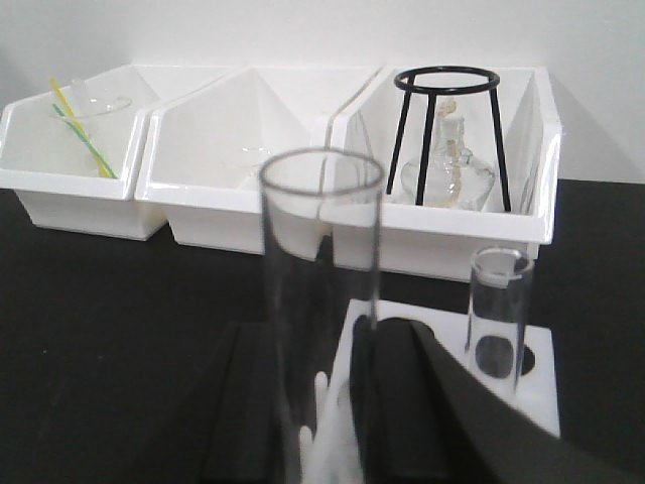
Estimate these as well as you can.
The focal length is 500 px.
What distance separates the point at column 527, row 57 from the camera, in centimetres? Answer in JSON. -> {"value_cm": 48.4}
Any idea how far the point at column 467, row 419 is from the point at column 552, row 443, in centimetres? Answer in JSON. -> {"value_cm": 1.1}
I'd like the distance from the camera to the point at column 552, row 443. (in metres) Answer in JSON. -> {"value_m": 0.069}
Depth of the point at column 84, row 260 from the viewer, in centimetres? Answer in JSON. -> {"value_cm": 43.2}
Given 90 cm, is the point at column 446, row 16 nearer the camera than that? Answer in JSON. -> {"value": true}
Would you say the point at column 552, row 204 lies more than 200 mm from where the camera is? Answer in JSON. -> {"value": true}
